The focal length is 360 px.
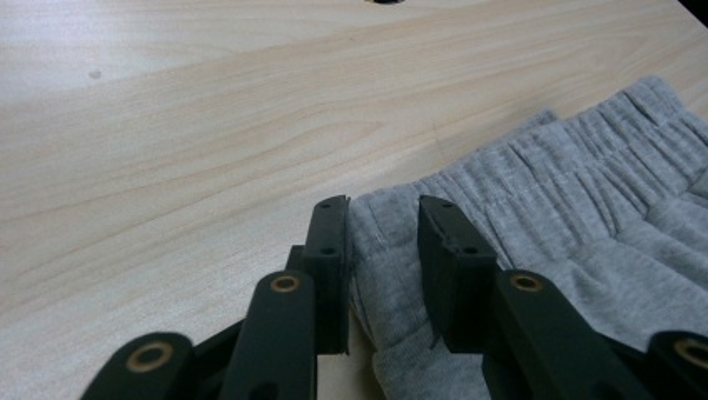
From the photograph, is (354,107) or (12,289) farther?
(354,107)

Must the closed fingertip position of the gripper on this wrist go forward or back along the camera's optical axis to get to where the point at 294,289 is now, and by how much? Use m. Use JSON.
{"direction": "back", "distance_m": 0.046}

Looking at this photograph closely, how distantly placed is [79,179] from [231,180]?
4.6 centimetres

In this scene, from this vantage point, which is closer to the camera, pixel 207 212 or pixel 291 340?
pixel 291 340

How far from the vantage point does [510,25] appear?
21.7 centimetres

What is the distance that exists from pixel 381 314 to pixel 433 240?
2.4cm

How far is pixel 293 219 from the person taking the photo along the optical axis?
0.426ft

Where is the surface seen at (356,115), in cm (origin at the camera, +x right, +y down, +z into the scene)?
(0.1, -3.7, 15.7)

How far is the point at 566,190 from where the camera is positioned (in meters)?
0.162

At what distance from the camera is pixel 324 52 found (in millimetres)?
167

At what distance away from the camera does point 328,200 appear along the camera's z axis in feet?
0.340

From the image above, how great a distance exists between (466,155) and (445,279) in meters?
0.098

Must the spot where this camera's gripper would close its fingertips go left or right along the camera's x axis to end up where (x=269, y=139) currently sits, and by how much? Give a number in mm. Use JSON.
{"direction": "left", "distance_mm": 42}

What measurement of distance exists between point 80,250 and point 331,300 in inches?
3.27

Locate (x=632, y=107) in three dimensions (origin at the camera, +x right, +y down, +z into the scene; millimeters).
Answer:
(145, -49, 188)

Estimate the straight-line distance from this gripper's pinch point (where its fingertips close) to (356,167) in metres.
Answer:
0.039

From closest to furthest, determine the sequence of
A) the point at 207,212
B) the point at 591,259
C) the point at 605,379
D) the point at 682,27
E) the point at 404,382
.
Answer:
1. the point at 605,379
2. the point at 404,382
3. the point at 207,212
4. the point at 591,259
5. the point at 682,27

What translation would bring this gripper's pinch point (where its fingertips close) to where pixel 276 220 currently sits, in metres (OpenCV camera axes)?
(-0.037, 0.000, 0.014)

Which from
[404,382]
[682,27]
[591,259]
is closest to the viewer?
[404,382]

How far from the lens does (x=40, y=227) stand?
0.107 metres

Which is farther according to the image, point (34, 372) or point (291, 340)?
point (34, 372)

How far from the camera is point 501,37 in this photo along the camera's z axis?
210 mm

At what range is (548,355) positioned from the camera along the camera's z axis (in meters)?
0.051

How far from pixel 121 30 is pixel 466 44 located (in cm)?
16.5

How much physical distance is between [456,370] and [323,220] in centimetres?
5.2

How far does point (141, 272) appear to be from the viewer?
0.110 m

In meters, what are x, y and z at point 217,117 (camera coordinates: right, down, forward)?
(-0.052, -0.032, 0.138)
